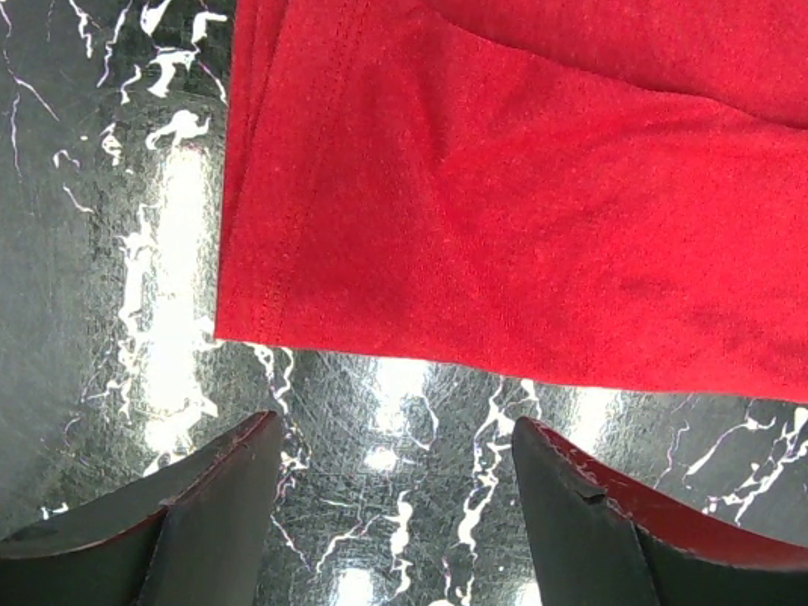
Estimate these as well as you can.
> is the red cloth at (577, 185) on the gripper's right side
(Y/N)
Y
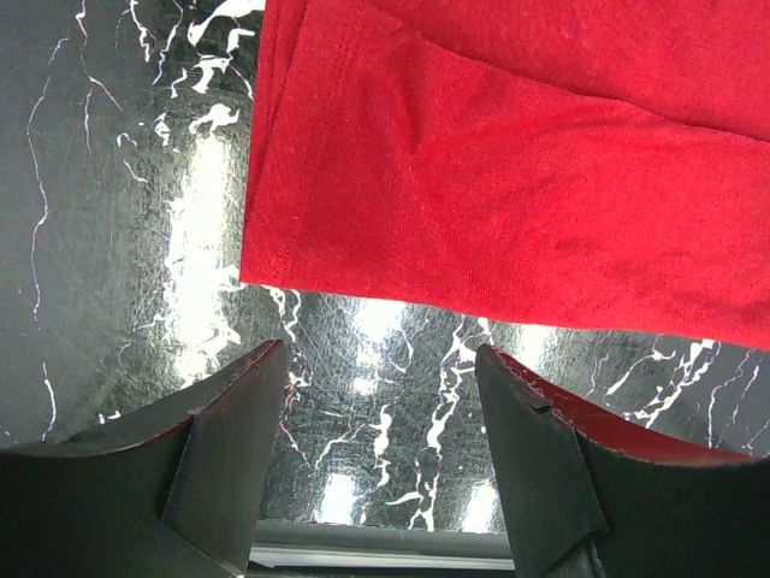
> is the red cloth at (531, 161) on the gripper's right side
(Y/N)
Y
